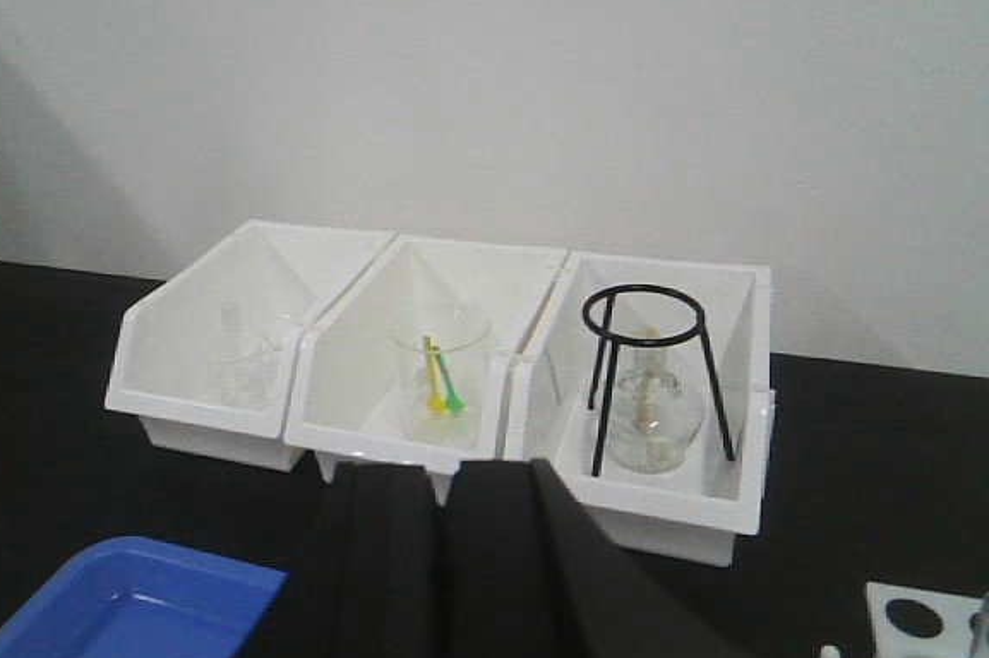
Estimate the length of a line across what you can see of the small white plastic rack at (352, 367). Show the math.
Physical size ≈ 47.0 cm
Endpoints: (121, 338), (770, 420)
Size in the image = √((770 − 121)² + (420 − 338)²) = 654 px
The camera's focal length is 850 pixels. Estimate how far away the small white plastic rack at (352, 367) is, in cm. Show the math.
Distance = focal length × physical size / size in the image = 850 × 47.0 / 654 = 61.1 cm
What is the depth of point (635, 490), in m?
0.51
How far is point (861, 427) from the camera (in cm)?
65.0
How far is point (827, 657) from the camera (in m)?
0.40
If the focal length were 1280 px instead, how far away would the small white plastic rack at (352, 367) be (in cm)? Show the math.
Distance = focal length × physical size / size in the image = 1280 × 47.0 / 654 = 92.0 cm
